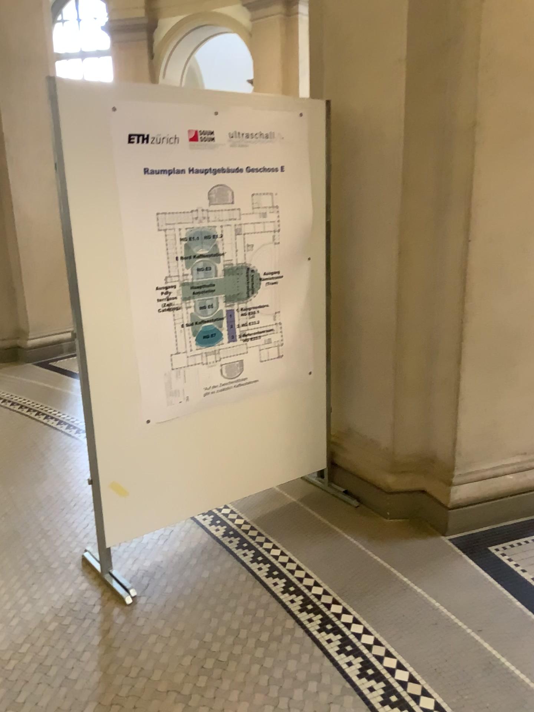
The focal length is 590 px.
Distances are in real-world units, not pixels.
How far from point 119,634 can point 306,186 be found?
1.99 metres

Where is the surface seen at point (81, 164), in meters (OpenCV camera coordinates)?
(-0.67, -0.67, 2.10)

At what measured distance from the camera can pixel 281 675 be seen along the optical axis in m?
1.93

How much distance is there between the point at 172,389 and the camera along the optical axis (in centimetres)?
248

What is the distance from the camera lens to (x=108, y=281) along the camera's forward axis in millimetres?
2238

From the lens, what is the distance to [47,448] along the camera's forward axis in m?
3.76

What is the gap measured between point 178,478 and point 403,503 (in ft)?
3.59

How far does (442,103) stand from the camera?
2443 millimetres

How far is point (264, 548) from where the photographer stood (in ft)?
8.68

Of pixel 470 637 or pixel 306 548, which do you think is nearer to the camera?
pixel 470 637

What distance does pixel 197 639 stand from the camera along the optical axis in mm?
2104

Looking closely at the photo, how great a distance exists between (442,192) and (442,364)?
767 millimetres

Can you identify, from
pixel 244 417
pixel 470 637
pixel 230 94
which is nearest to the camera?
pixel 470 637

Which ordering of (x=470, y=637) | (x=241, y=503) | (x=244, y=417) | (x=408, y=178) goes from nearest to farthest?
(x=470, y=637) → (x=408, y=178) → (x=244, y=417) → (x=241, y=503)

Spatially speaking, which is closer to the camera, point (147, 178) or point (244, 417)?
point (147, 178)

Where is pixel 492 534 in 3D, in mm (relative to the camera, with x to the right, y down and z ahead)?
(1019, 818, 2686)

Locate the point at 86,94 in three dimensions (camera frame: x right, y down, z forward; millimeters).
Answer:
(-634, -903, 2059)

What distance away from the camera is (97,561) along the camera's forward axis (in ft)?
7.98

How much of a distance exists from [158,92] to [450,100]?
1180 millimetres

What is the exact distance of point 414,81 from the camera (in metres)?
2.46

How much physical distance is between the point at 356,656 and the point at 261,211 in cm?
176

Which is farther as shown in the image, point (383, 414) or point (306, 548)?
point (383, 414)

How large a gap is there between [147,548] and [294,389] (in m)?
1.00
